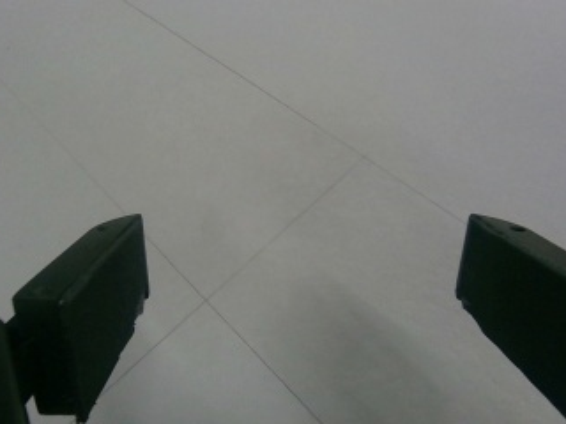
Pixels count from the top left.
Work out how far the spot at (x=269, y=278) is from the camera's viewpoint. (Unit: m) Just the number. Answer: 0.146
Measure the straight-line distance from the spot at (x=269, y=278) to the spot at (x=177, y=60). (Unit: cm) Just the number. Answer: 14.0
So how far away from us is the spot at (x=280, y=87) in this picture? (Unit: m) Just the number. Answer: 0.200
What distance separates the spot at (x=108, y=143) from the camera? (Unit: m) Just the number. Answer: 0.182
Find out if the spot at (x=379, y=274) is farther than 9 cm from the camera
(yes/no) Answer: Yes.
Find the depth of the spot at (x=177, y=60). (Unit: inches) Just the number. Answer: 8.4
